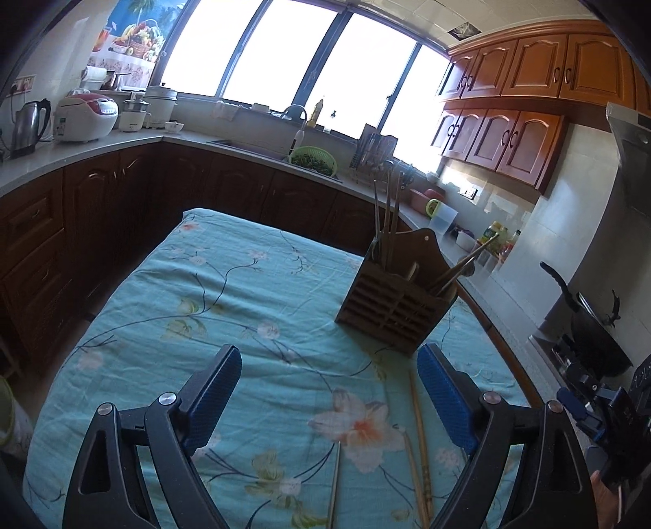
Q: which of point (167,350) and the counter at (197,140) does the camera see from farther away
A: I'd go with the counter at (197,140).
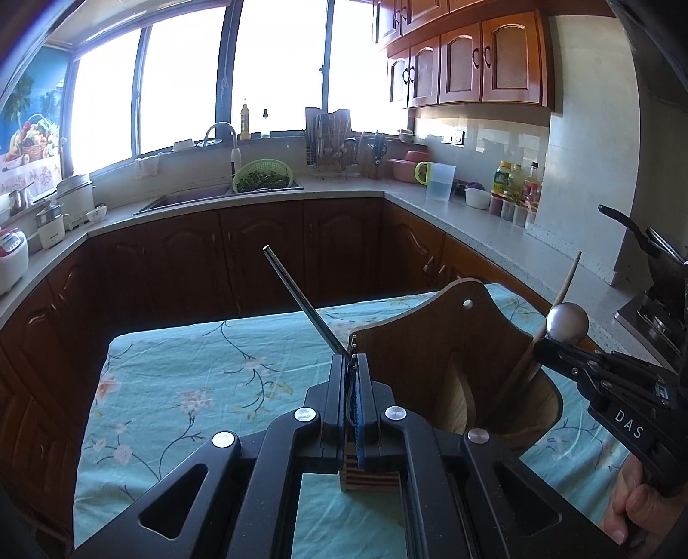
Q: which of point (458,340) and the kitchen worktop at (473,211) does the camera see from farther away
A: I'd go with the kitchen worktop at (473,211).
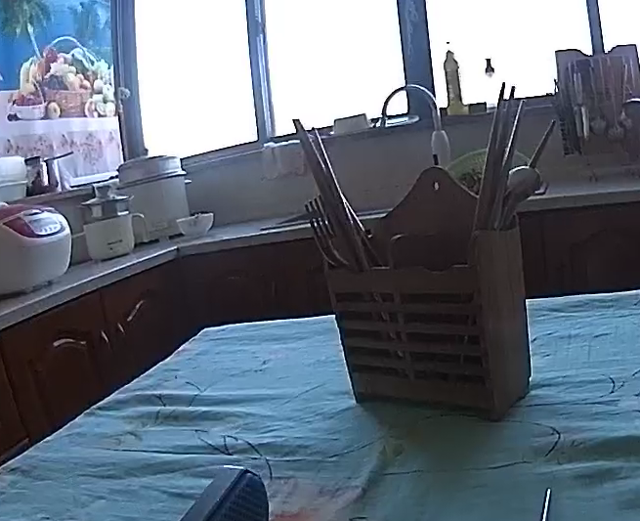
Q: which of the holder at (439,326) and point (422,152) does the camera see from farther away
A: I'd go with point (422,152).
